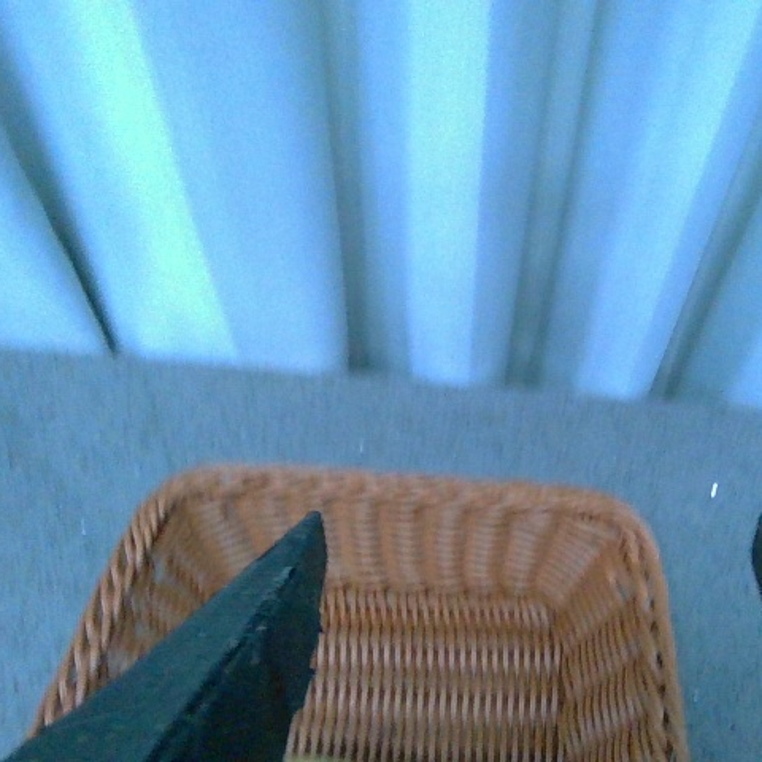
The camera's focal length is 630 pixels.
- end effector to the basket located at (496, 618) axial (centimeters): 14.4
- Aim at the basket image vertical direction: down
